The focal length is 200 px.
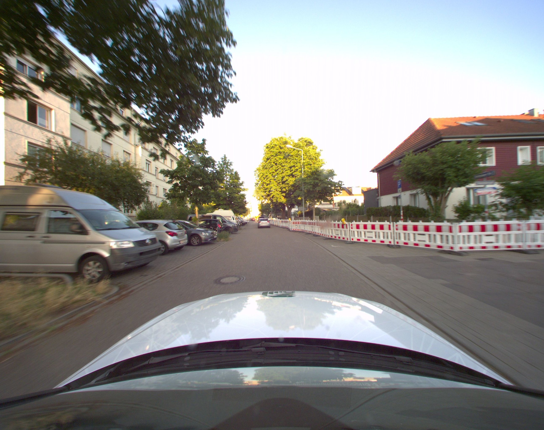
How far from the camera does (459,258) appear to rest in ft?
21.0

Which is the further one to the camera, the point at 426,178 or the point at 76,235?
the point at 426,178

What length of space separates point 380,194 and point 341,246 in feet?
47.4

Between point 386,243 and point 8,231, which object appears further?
point 386,243

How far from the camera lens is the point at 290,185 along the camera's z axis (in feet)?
107

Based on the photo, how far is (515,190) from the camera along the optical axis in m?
10.2

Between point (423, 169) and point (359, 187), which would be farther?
point (359, 187)

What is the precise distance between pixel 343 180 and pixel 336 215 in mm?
8470

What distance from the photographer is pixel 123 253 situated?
5128 mm

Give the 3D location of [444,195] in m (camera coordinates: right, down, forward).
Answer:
(9.45, -0.98, 11.39)

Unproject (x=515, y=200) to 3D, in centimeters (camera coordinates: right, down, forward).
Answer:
(1197, -66, 1015)

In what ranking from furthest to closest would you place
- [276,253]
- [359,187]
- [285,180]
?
1. [359,187]
2. [285,180]
3. [276,253]

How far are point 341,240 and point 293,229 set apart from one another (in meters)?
10.3

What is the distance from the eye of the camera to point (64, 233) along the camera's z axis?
507 centimetres

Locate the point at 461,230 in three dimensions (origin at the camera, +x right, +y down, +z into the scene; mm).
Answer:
(6528, 563, 7157)

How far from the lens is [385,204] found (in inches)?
808

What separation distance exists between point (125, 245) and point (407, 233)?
48.9 feet

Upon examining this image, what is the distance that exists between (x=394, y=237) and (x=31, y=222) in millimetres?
15099

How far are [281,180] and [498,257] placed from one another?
29817 mm

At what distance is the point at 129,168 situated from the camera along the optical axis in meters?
14.6

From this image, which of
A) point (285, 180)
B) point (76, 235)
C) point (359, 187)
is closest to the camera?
point (76, 235)

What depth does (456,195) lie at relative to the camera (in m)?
13.2

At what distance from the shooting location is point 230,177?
28.2m
